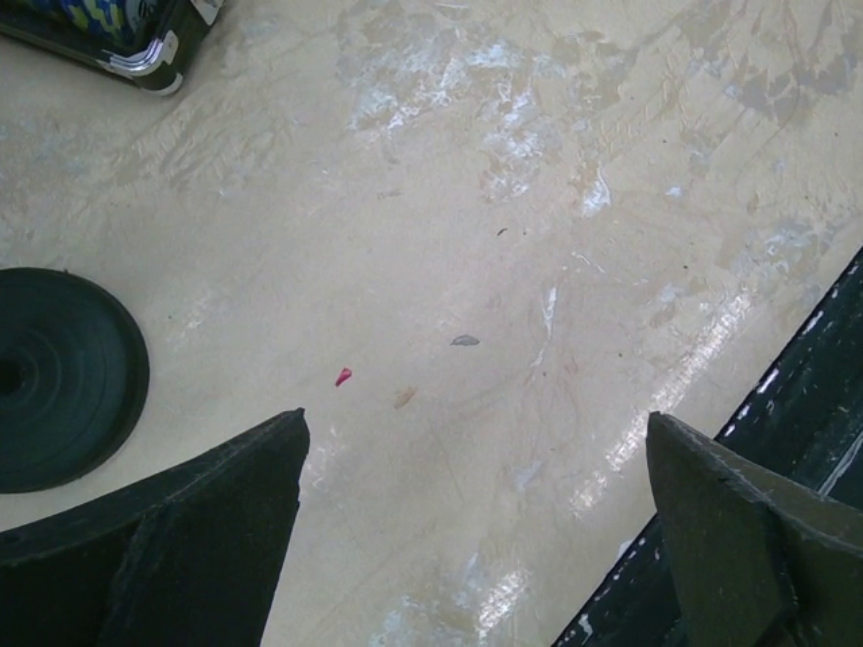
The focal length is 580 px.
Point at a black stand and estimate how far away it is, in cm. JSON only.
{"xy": [35, 344], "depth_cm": 27.5}
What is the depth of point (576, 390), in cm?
32.0
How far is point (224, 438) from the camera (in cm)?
29.6
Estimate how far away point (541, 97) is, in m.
0.336
